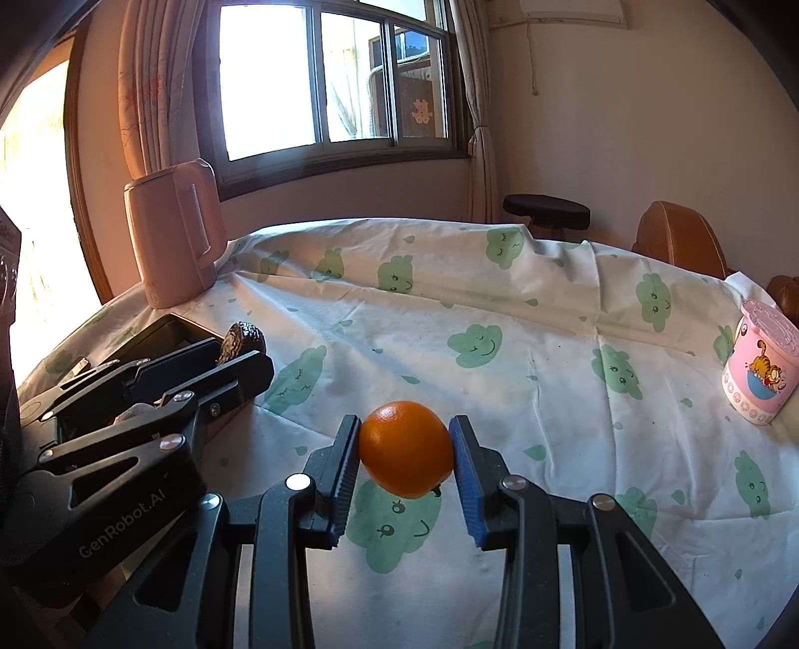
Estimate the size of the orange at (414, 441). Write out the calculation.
Actual size ≈ 3.3 cm
Edge pixels: (368, 473), (442, 423)
Size in the image = √((442 − 368)² + (473 − 423)²) = 89 px
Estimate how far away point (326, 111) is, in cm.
112.7
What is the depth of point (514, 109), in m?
1.723
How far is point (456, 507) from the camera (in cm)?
14.1
